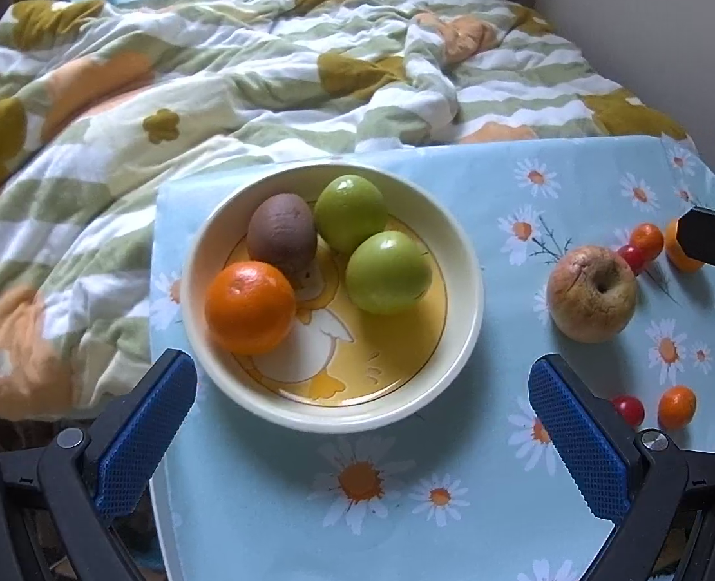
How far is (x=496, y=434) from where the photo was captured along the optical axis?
0.245 meters

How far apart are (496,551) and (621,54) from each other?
4.117ft

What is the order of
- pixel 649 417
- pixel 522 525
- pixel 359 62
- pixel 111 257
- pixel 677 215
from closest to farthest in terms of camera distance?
1. pixel 522 525
2. pixel 649 417
3. pixel 677 215
4. pixel 111 257
5. pixel 359 62

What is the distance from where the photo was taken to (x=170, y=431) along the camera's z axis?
3.72 inches

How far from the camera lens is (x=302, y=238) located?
0.851 feet

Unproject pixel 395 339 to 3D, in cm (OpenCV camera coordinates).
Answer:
(2.6, 3.3, 26.5)

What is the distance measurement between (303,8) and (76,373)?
0.977 meters

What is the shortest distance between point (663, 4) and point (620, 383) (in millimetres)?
1057

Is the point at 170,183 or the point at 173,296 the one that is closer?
the point at 173,296

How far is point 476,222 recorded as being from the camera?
1.065 ft

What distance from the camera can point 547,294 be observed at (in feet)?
0.886

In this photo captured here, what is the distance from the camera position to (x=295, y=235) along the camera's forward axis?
0.258 m

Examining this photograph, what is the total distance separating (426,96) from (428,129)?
0.194 feet

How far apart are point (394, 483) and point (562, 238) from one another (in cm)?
25.1

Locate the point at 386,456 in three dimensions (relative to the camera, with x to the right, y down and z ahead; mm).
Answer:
(17, 106, 236)

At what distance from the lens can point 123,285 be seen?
434 millimetres

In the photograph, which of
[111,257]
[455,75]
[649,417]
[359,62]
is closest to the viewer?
[649,417]

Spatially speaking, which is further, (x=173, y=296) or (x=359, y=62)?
(x=359, y=62)

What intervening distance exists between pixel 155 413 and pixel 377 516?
0.590ft

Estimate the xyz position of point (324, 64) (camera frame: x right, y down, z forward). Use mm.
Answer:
(-61, -405, 632)

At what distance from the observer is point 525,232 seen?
12.74 inches

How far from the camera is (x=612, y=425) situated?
74mm

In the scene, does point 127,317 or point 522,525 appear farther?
point 127,317
